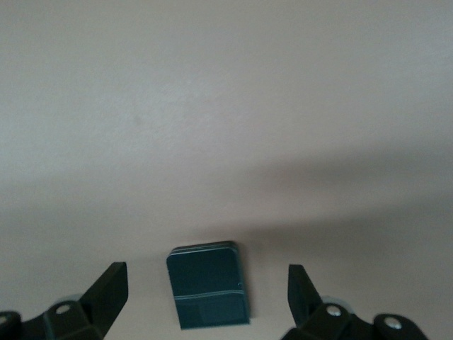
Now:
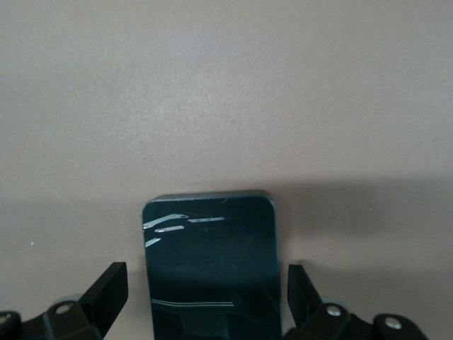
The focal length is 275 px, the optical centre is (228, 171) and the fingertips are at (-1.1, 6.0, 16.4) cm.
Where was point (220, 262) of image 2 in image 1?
[211, 282]
